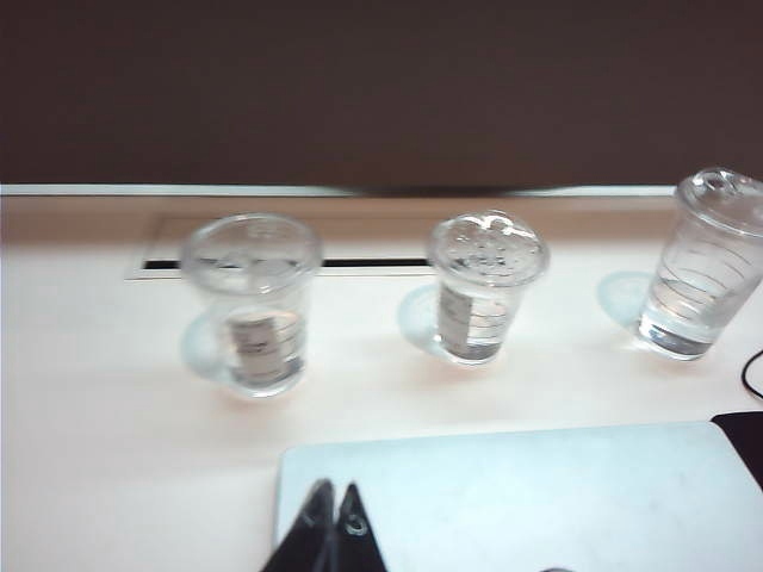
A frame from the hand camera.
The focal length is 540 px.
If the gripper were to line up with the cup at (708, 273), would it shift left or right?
right
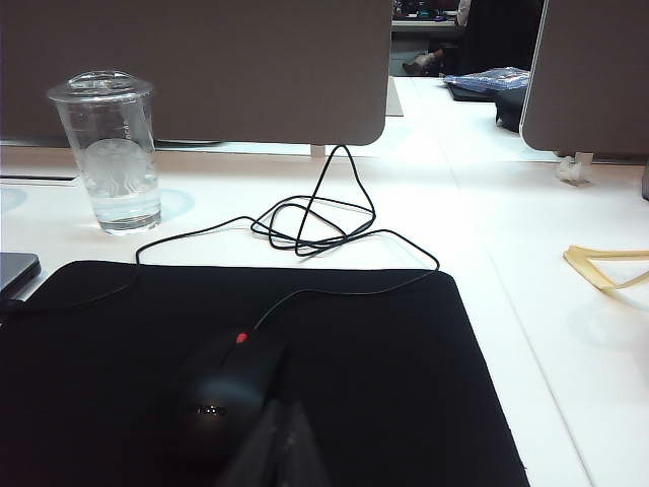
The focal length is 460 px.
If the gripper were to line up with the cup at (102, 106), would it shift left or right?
left
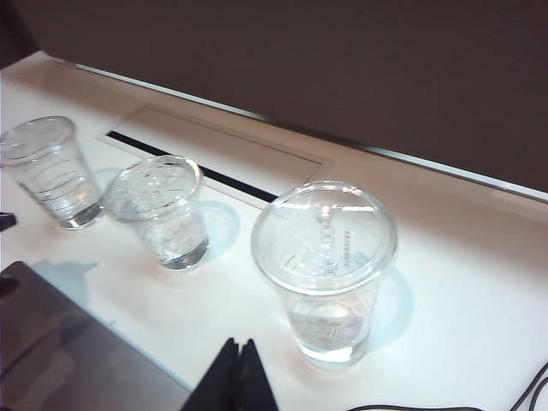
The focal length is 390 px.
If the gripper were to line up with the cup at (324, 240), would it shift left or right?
right
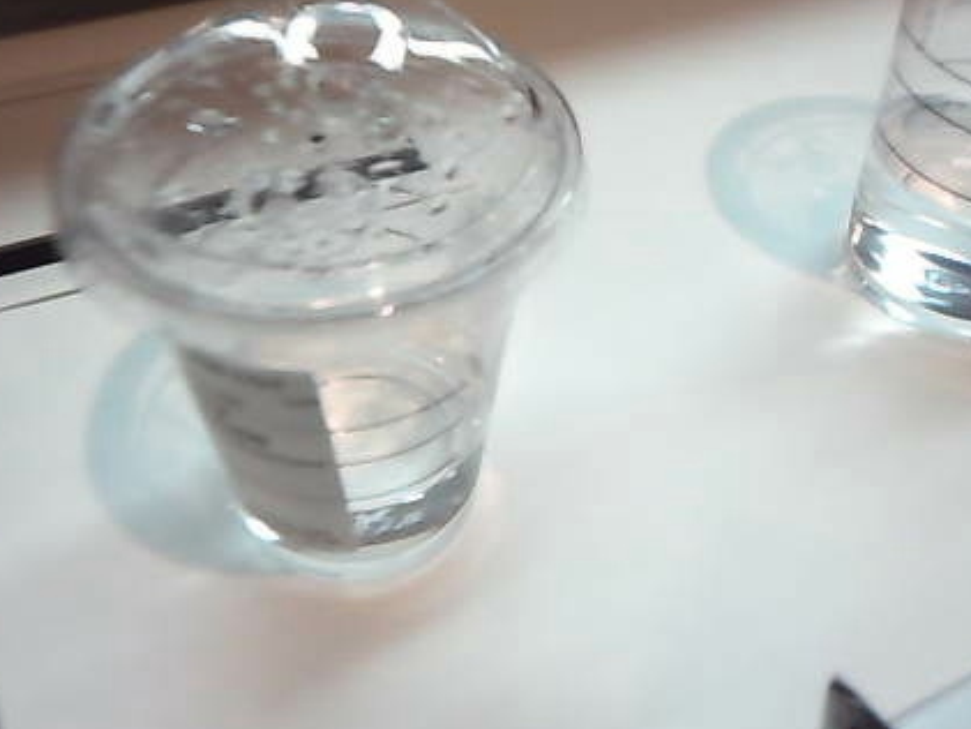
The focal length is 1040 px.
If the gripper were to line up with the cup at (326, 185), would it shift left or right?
left
